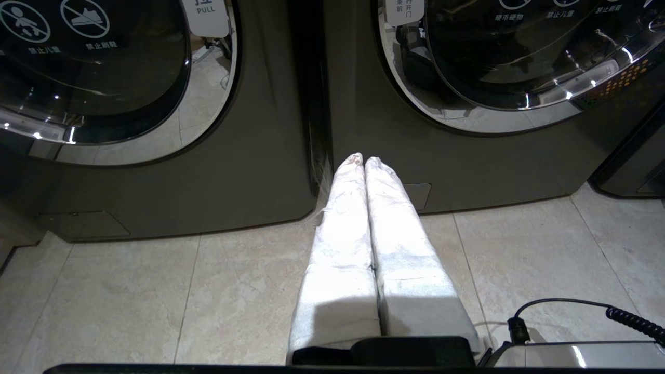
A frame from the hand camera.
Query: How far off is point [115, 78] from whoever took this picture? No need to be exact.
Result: 0.49 m
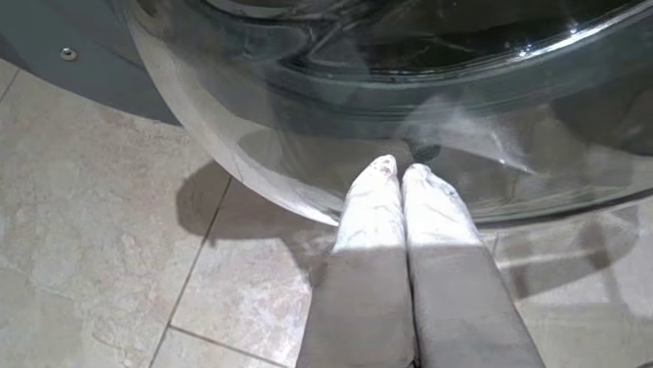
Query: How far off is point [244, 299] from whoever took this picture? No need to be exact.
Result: 0.72 m
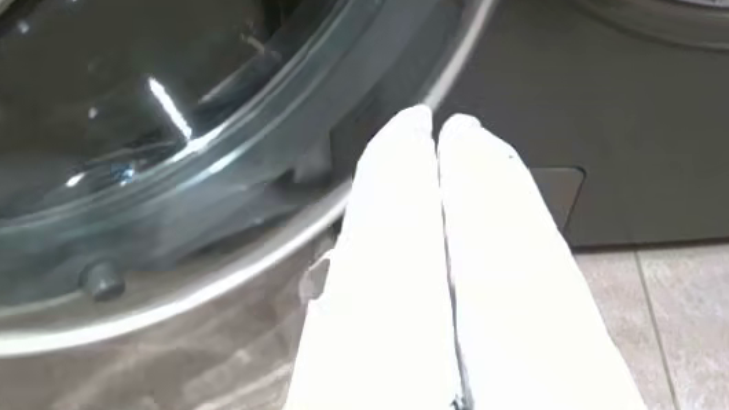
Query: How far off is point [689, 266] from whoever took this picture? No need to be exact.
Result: 0.93 m
